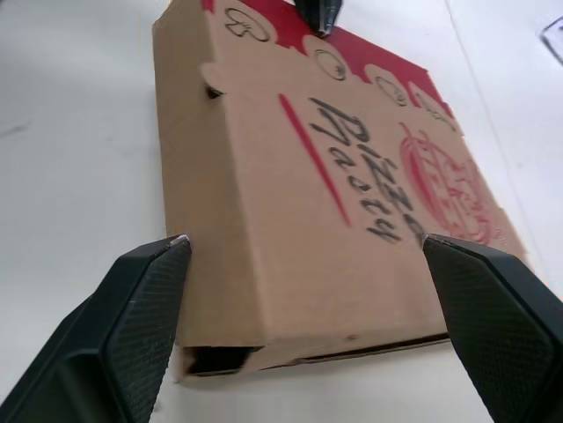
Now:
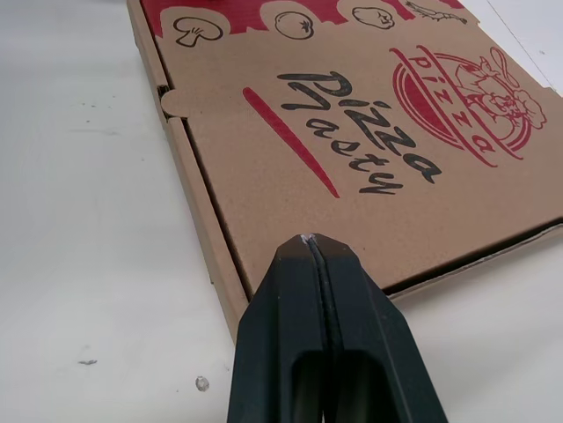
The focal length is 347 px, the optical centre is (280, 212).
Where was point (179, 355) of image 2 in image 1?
hidden
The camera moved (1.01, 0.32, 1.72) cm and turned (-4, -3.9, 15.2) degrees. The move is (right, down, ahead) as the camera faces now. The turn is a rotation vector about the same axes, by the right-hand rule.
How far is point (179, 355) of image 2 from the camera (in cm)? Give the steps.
In image 1: hidden, so can't triangulate
Depth by eye ~ 12.5 cm
